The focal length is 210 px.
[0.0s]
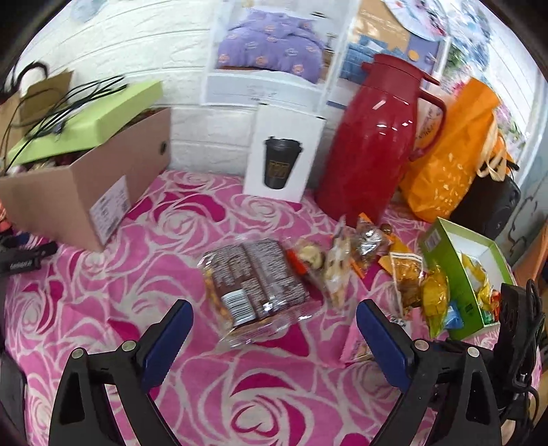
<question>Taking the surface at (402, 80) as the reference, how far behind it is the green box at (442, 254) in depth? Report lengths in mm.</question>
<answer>77</answer>
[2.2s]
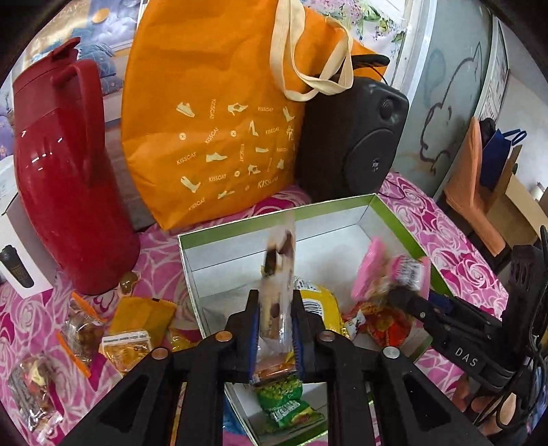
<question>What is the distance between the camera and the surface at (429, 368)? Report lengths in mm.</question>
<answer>188</answer>
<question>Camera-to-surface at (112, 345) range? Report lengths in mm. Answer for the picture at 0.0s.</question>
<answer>135</answer>
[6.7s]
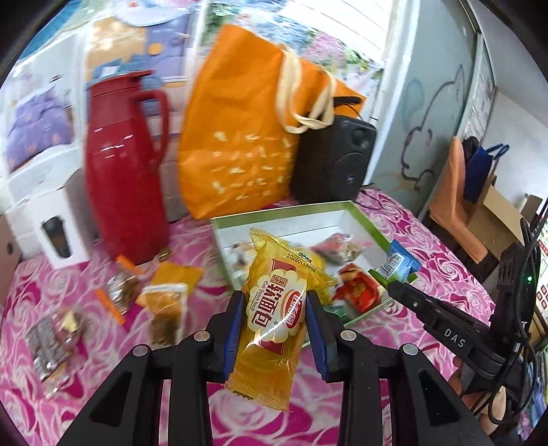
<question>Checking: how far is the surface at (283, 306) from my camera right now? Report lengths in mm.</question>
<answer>105</answer>
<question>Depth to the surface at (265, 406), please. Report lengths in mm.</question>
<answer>183</answer>
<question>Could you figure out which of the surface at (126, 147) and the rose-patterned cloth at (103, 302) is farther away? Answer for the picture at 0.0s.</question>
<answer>surface at (126, 147)</answer>
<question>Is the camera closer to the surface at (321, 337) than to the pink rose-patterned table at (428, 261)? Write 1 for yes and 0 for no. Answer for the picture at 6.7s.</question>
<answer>1</answer>
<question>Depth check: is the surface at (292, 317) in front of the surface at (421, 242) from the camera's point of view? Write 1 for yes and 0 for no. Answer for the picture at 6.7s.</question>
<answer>1</answer>
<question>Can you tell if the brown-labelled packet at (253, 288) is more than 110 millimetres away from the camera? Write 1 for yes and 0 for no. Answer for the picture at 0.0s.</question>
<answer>1</answer>
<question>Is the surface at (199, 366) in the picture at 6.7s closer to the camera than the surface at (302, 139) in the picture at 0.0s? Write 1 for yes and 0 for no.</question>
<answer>1</answer>
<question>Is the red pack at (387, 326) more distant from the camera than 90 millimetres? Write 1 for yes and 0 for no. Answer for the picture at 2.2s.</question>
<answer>1</answer>
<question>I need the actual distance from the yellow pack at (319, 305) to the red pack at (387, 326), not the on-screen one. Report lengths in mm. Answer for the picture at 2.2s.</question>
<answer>102</answer>
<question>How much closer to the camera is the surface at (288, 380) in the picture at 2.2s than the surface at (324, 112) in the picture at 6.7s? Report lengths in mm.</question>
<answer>178</answer>
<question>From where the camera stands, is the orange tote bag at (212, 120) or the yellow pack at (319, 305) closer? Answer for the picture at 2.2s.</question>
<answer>yellow pack</answer>
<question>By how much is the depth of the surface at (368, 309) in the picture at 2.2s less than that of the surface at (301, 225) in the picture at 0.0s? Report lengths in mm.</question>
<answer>93</answer>
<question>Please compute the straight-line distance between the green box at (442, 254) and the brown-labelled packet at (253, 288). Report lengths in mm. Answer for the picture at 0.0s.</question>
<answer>310</answer>
